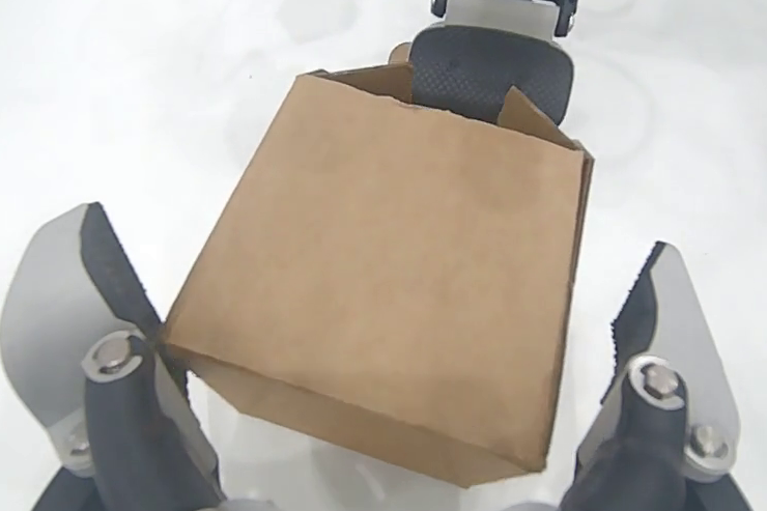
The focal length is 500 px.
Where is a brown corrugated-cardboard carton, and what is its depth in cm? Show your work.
Pixel: (377, 289)
Edges: (228, 204), (567, 313)
Apparent size = √((567 - 228)² + (313 - 204)²) = 356 px
Actual size ≈ 7.8 cm
Depth = focal length × actual size / apparent size = 500 × 7.8 / 356 = 11.0 cm
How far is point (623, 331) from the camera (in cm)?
10.3
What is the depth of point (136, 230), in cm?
19.9
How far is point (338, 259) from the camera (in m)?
0.105
